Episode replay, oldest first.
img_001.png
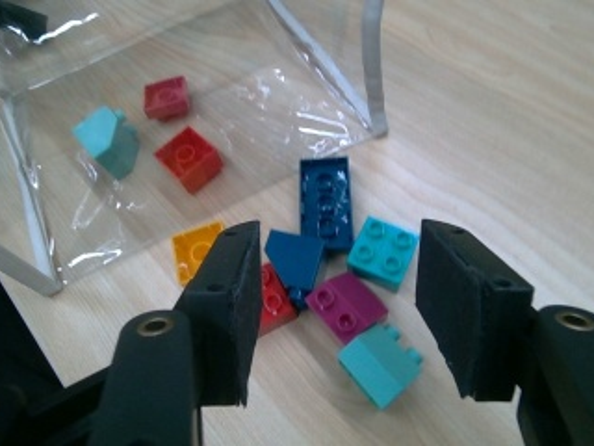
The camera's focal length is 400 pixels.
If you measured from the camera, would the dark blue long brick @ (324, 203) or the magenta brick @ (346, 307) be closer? It's the magenta brick.
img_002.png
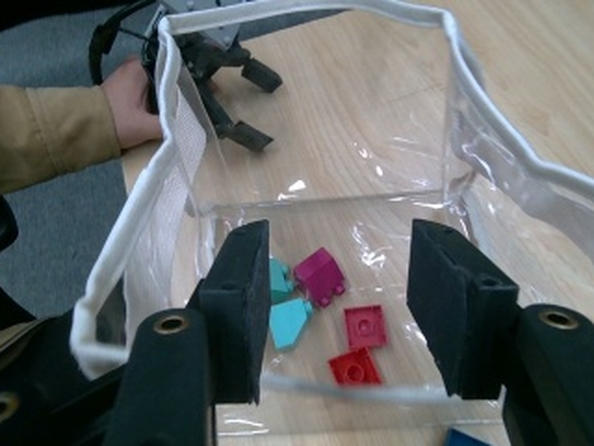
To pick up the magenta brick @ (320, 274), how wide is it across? 0.037 metres
